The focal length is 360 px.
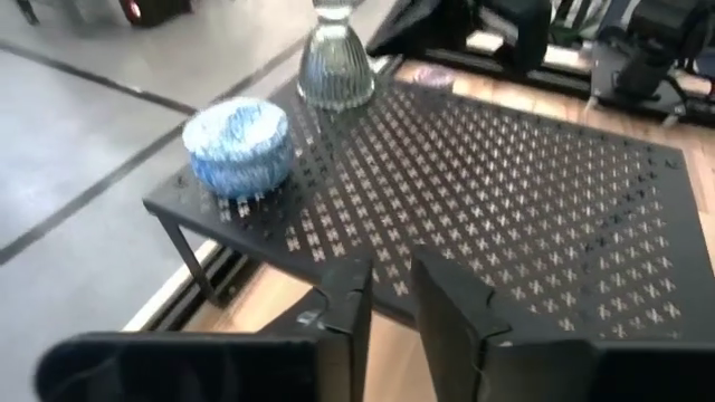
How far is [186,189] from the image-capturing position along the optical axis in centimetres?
22.8

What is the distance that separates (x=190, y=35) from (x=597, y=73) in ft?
9.47

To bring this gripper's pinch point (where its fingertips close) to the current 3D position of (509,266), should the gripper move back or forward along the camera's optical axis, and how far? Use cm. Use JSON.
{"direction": "forward", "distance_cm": 8.7}

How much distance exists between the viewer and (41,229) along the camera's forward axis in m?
1.42

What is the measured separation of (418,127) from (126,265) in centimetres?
140.0

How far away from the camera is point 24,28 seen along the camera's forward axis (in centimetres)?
266.2

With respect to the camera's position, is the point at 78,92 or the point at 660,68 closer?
the point at 660,68

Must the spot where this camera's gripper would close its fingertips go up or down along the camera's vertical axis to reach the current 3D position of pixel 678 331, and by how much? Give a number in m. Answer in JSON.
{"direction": "down", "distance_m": 0.042}

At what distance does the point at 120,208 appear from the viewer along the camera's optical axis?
150.3cm

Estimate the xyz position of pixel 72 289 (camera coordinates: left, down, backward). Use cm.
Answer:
(99.9, 29.2, -124.1)

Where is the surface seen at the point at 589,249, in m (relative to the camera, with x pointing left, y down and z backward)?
(-0.131, 0.025, -0.206)

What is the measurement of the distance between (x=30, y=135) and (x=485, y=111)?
235.0 centimetres

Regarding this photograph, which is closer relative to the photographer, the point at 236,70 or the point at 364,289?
the point at 364,289

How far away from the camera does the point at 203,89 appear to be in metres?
2.17

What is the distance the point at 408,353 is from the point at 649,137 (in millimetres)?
485

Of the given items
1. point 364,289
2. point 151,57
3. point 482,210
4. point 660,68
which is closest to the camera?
point 364,289

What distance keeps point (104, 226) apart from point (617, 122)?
1.69 m

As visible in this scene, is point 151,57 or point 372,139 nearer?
point 372,139

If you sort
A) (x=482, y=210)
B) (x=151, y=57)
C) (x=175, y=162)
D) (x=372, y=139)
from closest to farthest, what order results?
1. (x=482, y=210)
2. (x=372, y=139)
3. (x=175, y=162)
4. (x=151, y=57)

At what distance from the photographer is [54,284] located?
1.25m

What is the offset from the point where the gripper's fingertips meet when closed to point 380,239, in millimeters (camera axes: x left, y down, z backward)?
(-1, 0, -96)

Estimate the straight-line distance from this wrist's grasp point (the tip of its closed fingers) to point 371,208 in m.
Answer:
0.11

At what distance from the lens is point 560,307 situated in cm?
18.0

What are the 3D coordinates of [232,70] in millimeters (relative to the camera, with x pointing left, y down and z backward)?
(828, -877, -2346)

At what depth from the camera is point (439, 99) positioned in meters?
0.31

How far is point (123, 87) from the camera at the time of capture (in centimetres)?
215.8

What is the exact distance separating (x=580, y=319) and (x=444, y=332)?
0.14 meters
